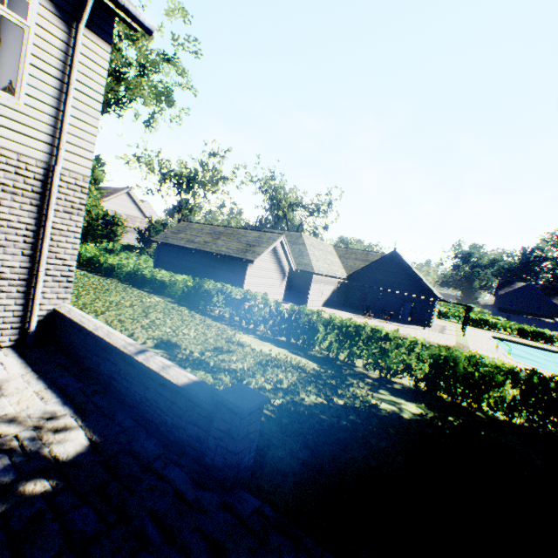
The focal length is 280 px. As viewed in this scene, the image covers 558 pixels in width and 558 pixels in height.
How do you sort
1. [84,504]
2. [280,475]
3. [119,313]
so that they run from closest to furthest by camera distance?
[84,504] < [280,475] < [119,313]

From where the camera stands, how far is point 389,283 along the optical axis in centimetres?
3266

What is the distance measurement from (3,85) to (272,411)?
506 inches

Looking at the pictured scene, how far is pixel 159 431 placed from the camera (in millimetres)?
3736

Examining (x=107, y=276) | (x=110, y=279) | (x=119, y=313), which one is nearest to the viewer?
(x=119, y=313)

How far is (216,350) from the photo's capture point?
27.8 feet

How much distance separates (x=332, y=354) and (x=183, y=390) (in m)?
8.87

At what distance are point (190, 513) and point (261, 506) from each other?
2.38ft

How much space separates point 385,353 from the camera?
10438 millimetres

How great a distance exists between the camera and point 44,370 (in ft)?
15.5

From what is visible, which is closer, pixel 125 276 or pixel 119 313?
pixel 119 313

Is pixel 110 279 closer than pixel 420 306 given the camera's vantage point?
Yes

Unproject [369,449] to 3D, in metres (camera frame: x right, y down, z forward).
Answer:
(1.61, 3.04, 4.97)

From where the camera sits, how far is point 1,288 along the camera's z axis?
4.98 meters

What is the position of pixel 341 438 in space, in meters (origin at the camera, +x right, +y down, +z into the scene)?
(1.16, 2.95, 5.17)

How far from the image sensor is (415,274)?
30.9 meters

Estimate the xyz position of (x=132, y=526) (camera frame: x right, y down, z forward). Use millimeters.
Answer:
(-1299, 2185, 2467)

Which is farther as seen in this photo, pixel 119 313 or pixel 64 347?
pixel 119 313

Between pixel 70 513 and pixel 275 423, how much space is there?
2.95 meters

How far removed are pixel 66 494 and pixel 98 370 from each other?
230 cm

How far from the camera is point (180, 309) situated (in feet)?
45.5

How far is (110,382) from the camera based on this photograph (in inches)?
175

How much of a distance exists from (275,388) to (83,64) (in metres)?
7.76
